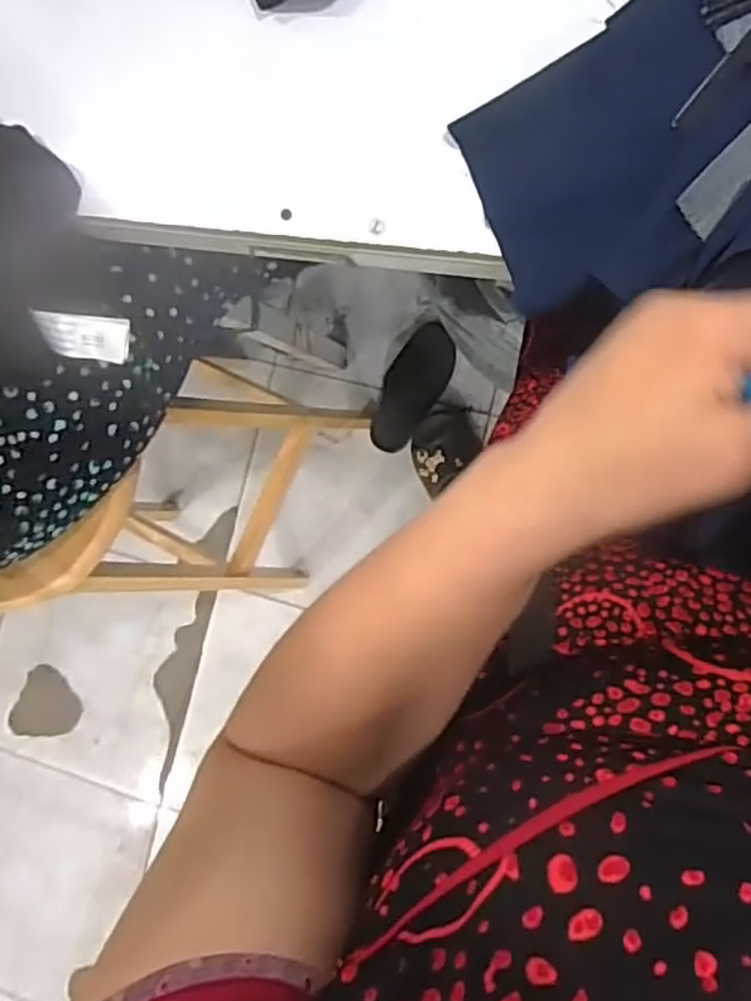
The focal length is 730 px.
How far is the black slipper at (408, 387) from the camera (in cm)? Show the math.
Opposite edges: (447, 331), (374, 446)
Actual size across the line of sight ≈ 23.3 cm
Apparent size = √((447 − 374)² + (446 − 331)²) = 136 px
Distance from the camera = focal length × actual size ÷ apparent size = 730 × 23.3 ÷ 136 = 125.1 cm
